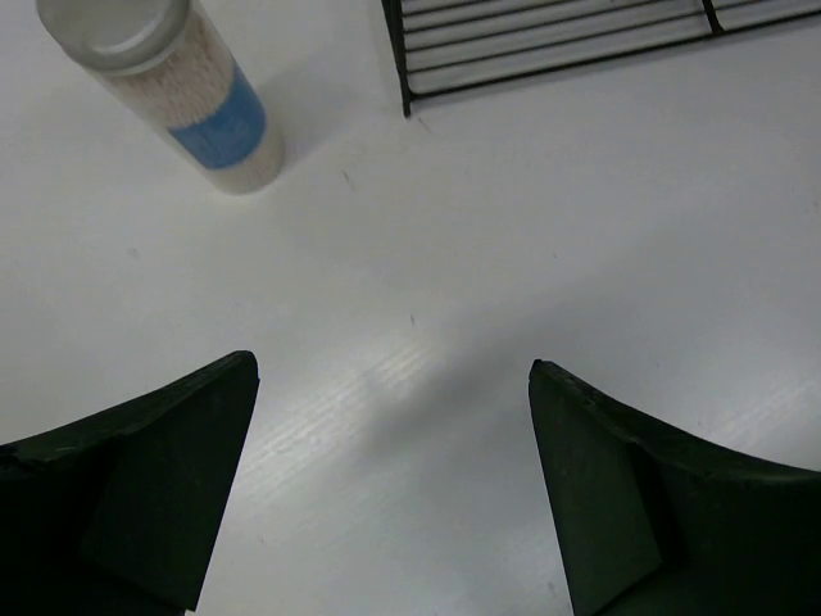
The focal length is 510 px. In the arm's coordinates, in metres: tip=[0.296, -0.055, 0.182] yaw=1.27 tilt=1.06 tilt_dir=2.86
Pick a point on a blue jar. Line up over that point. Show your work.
Blue jar: at (178, 99)
Spot straight below the gripper: (413, 386)
Gap right in the image ≈ -0.106 m
Gap up in the image ≈ 0.130 m
Image right, in the arm's axes = (cos(yaw), sin(yaw)) = (cos(1.27), sin(1.27)) = (0.296, 0.955)
Image up, in the arm's axes = (-sin(yaw), cos(yaw)) = (-0.955, 0.296)
Move = gap right * image right + gap up * image up = -0.106 * (0.296, 0.955) + 0.130 * (-0.955, 0.296) = (-0.156, -0.063) m
New position = tip + move = (0.296, -0.055) + (-0.156, -0.063) = (0.140, -0.118) m
Distance to move = sqrt((-0.156)^2 + (-0.063)^2) = 0.168 m
Lined up before moving (within 0.02 m)? 0.168 >= 0.02, so no
